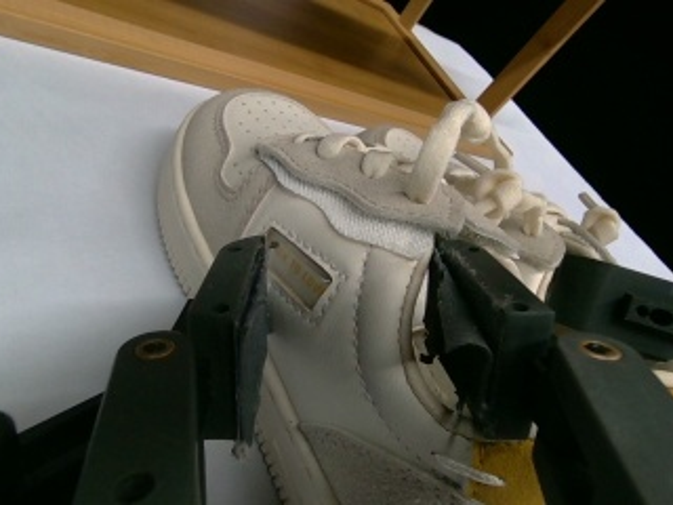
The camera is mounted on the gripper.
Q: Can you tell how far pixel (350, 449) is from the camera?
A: Approximately 3.5 inches.
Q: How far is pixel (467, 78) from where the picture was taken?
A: Depth: 20.4 inches.
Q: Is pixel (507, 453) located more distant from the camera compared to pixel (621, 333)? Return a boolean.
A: False
